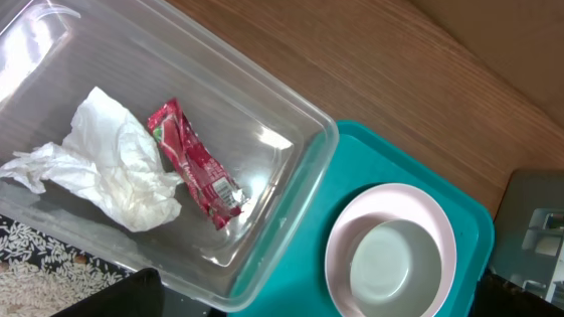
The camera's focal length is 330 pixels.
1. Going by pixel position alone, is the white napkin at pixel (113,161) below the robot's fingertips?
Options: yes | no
no
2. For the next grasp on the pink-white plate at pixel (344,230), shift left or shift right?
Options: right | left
right
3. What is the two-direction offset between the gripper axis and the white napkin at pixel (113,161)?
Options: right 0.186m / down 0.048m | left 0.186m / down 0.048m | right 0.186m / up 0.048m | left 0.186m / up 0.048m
left 0.186m / down 0.048m
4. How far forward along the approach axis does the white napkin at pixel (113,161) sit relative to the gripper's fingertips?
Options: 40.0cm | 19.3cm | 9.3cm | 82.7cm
19.3cm
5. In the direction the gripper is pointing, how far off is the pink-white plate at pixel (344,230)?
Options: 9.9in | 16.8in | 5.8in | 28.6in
9.9in
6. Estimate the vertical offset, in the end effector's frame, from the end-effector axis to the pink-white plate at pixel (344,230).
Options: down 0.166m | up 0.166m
down 0.166m
